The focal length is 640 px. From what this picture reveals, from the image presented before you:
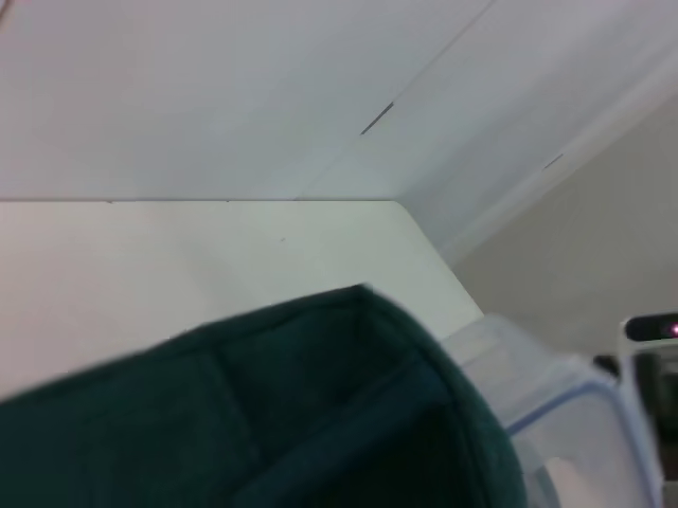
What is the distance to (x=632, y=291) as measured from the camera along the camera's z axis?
4.464ft

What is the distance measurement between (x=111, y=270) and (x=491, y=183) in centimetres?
77.1

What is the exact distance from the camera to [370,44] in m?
0.48

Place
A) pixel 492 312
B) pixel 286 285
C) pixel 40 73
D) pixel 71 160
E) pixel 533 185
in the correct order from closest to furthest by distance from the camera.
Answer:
pixel 40 73
pixel 71 160
pixel 286 285
pixel 533 185
pixel 492 312

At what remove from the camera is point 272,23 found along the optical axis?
39.9cm

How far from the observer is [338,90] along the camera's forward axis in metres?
0.52

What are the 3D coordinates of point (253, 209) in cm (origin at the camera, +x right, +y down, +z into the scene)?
(-7.4, -4.5, 60.8)

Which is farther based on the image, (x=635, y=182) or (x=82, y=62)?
(x=635, y=182)

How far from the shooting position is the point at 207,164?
0.51 m

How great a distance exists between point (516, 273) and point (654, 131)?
40.2 cm

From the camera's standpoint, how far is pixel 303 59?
0.45 metres

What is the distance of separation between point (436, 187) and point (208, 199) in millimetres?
449

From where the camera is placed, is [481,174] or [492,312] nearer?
[481,174]

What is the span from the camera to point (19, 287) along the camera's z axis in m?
0.37

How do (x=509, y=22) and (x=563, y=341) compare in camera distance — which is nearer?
(x=509, y=22)

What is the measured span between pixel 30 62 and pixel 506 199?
104.3cm

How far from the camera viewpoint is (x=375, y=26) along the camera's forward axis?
18.39 inches

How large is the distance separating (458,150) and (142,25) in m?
0.55

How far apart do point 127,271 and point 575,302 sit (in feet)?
3.87

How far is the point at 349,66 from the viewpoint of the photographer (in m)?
0.49

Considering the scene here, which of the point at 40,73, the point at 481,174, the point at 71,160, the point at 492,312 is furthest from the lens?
the point at 492,312

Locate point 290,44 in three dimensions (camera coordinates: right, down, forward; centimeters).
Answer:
(-2.7, -14.0, 42.9)

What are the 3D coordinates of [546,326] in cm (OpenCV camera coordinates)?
(47.6, 15.5, 144.4)
